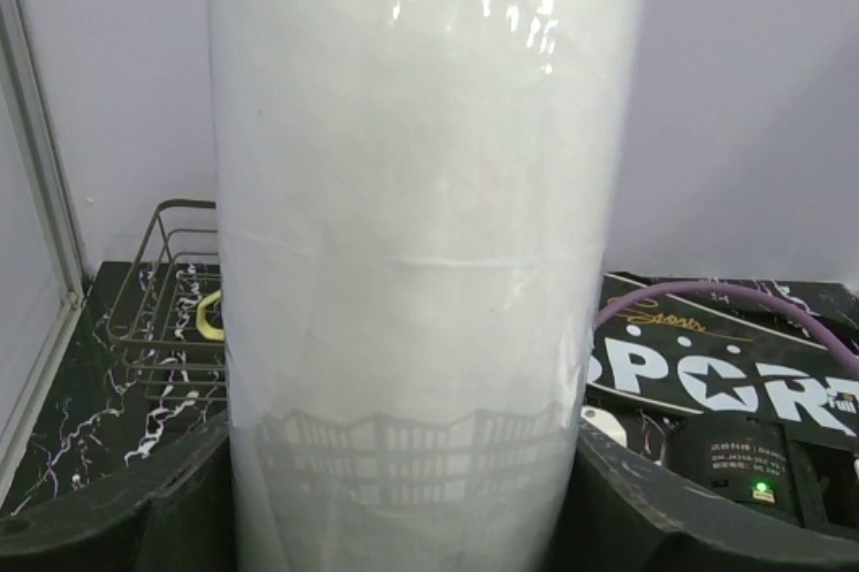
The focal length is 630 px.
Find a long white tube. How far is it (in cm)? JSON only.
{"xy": [423, 89], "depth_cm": 7.2}
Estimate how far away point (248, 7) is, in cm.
7.5
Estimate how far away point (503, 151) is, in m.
0.076
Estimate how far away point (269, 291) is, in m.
0.084
